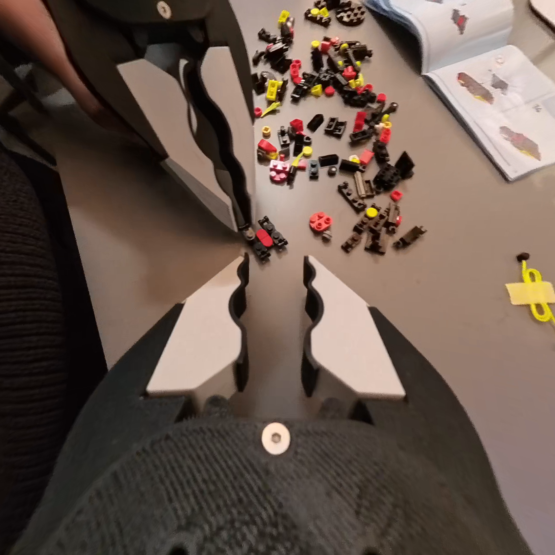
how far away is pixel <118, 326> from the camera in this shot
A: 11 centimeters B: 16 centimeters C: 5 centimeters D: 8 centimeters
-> B
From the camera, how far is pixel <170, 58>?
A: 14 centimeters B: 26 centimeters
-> A
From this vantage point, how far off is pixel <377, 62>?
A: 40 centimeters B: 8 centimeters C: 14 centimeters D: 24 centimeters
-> D
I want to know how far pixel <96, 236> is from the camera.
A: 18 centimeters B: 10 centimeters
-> A
